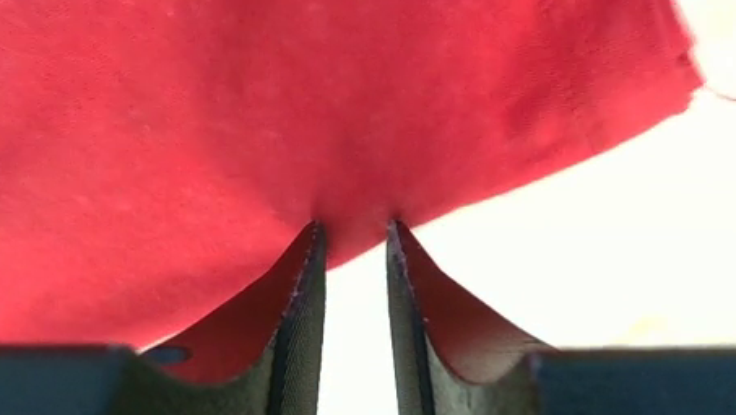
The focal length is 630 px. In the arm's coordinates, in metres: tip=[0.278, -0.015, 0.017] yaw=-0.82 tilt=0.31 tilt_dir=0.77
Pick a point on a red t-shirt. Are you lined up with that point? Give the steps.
Red t-shirt: at (176, 15)
Going straight down, the gripper lands at: (357, 230)
Error right in the picture ~ -0.036 m
Error up in the picture ~ 0.054 m
Picture right, in the arm's axes = (cos(yaw), sin(yaw)) = (cos(-0.82), sin(-0.82)) = (0.682, -0.731)
Picture up, in the arm's axes = (-sin(yaw), cos(yaw)) = (0.731, 0.682)
Move = error right * picture right + error up * picture up = -0.036 * (0.682, -0.731) + 0.054 * (0.731, 0.682) = (0.015, 0.063) m
Goal = tip + move = (0.278, -0.015) + (0.015, 0.063) = (0.293, 0.048) m
Distance to move = sqrt(0.015**2 + 0.063**2) = 0.065 m
Lined up (within 0.02 m)? 0.065 >= 0.02, so no
